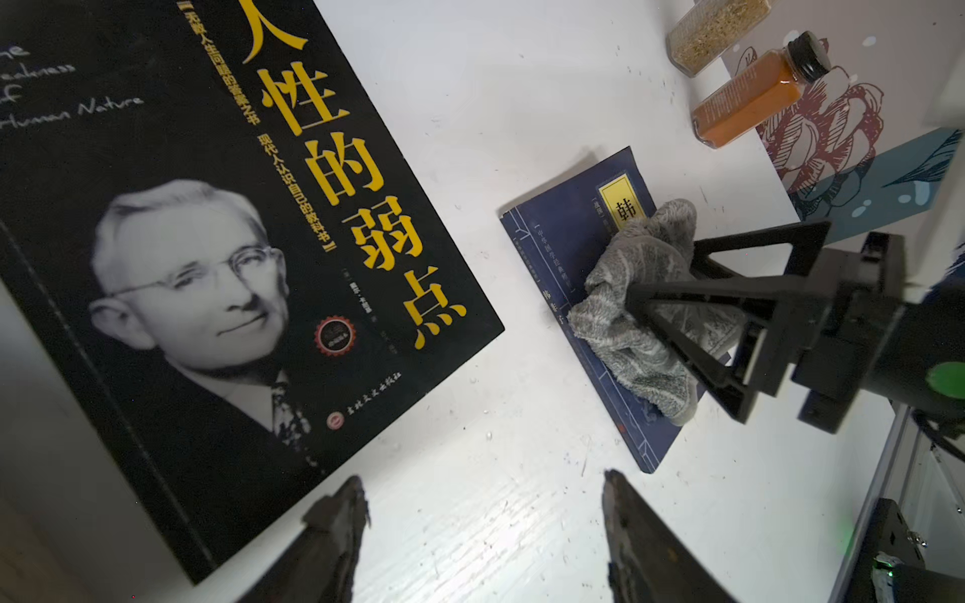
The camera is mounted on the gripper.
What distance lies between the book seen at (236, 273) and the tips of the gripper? Around 11.6 centimetres, I'd say.
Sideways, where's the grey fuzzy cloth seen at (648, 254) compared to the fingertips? About 10.2 centimetres right, I think.
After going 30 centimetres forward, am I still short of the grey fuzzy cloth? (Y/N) N
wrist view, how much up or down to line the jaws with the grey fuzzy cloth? Just 1.7 centimetres up.
